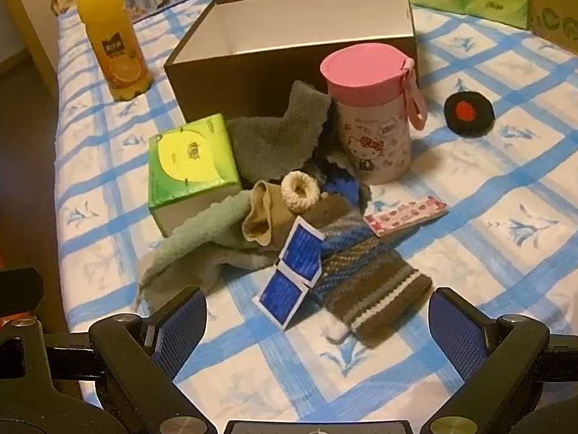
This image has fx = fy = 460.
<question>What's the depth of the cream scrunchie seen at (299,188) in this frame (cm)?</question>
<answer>49.1</answer>
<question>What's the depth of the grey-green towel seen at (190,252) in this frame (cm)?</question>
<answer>43.7</answer>
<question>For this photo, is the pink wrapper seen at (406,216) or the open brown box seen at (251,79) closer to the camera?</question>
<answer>pink wrapper</answer>
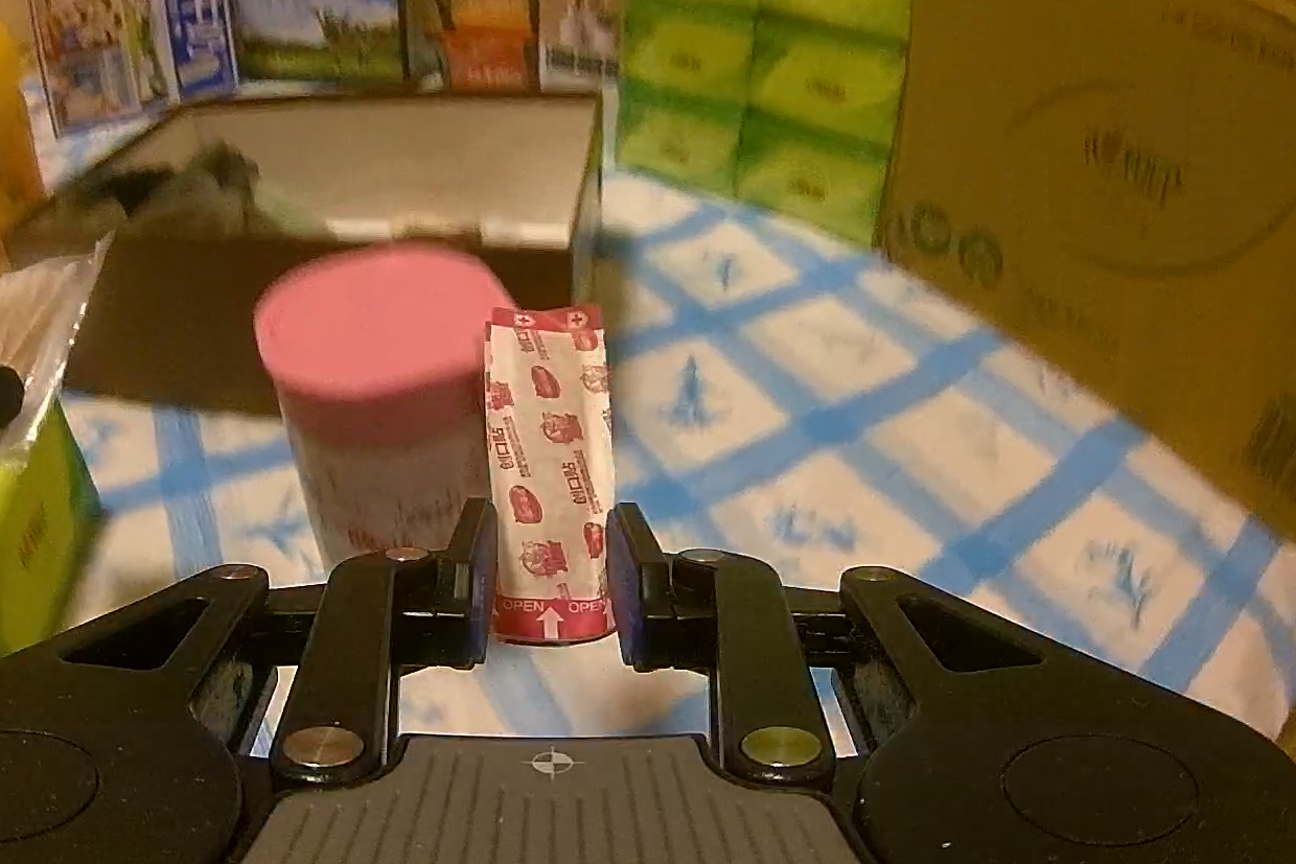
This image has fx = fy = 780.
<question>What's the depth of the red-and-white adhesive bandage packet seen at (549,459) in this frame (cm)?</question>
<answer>15.9</answer>
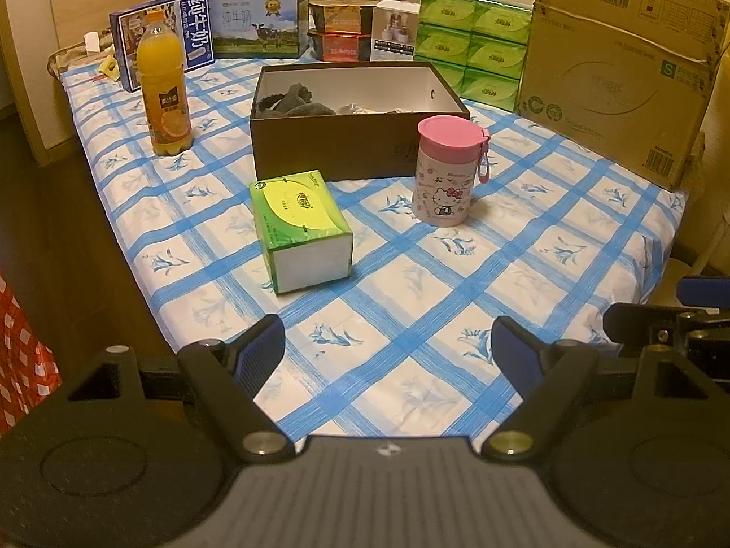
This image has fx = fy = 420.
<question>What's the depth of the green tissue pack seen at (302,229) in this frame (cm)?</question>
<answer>46.6</answer>
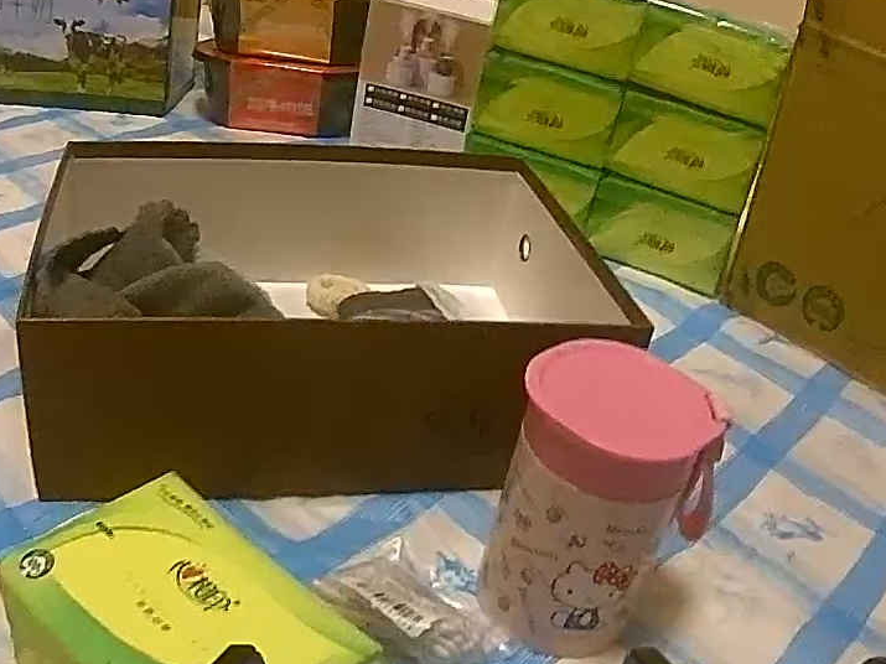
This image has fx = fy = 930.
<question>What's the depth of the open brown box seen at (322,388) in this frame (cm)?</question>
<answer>47.5</answer>
